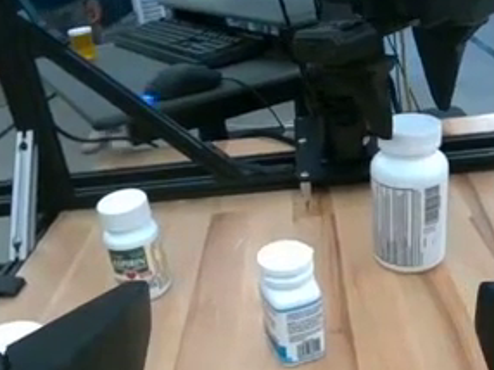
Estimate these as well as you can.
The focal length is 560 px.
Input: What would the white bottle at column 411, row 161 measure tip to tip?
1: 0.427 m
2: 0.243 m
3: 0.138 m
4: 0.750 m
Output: 3
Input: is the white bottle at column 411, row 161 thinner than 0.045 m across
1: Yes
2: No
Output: 2
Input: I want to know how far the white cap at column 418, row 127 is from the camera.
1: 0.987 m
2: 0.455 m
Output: 2
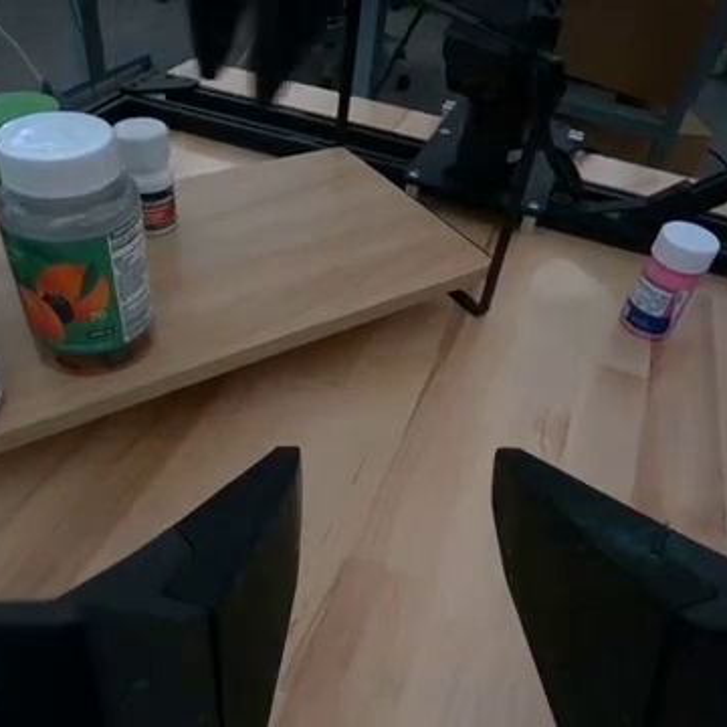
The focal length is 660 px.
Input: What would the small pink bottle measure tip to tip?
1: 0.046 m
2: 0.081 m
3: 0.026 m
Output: 2
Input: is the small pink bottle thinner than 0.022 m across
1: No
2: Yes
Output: 1
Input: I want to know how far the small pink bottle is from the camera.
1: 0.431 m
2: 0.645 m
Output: 1
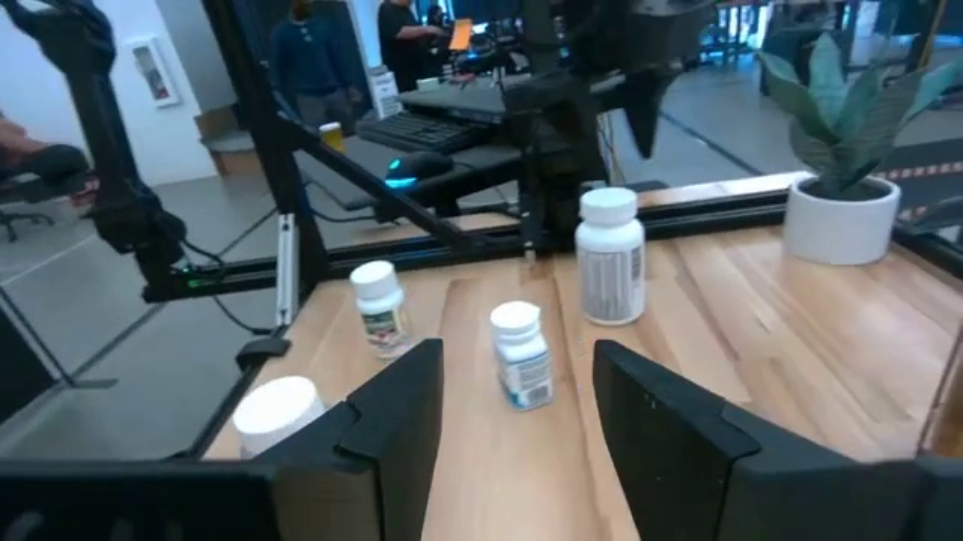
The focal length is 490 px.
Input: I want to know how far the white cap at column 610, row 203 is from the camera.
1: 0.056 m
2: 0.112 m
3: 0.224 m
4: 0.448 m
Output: 4
